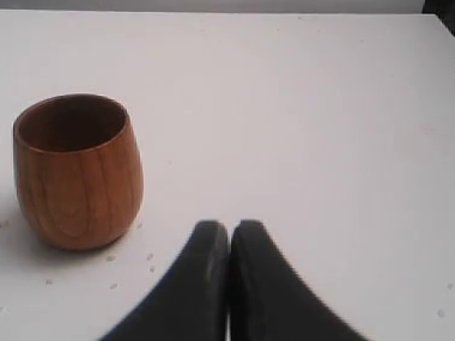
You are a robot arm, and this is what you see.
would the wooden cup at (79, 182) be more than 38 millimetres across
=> Yes.
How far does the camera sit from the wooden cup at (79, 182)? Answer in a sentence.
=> The camera sees the wooden cup at (79, 182) at a depth of 33.3 centimetres.
